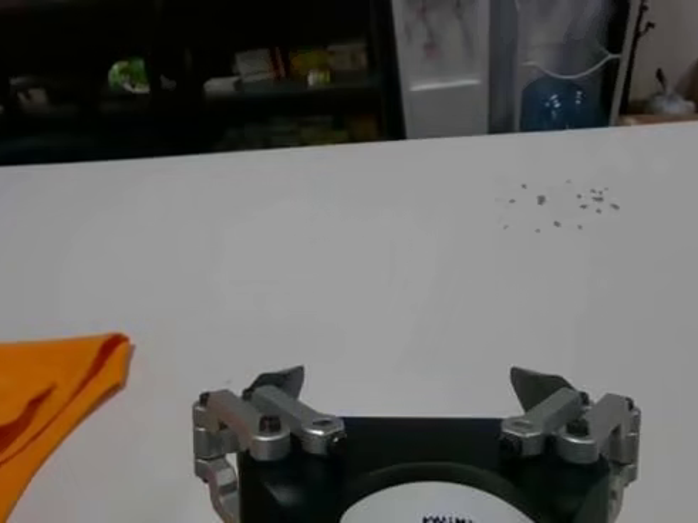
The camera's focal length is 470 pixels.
Comparing point <47, 391> with point <64, 259>, the object at greater depth is point <64, 259>.
In terms of distance to the camera, between point <231, 184> and point <573, 363> the larger belongs to point <231, 184>.
The distance from the camera to point <30, 242> exceeds that to point <552, 230> by 6.2 in.
Looking through the camera, point <639, 374> is about 11.9 in away.
The distance of point <64, 259> from point <30, 242> is about 3.0 in.
Measured point to point, point <47, 391> and point <552, 230> are 17.9 in apart.
